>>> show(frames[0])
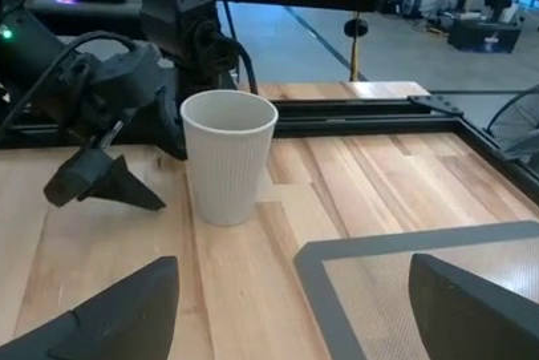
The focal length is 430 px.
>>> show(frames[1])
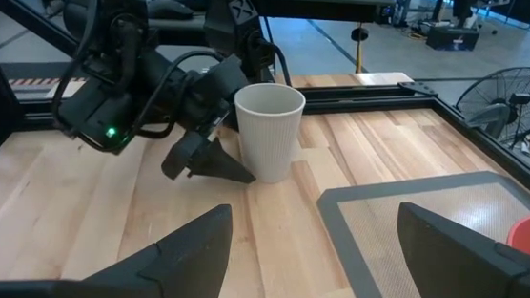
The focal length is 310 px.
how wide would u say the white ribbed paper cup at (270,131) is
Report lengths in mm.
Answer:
70
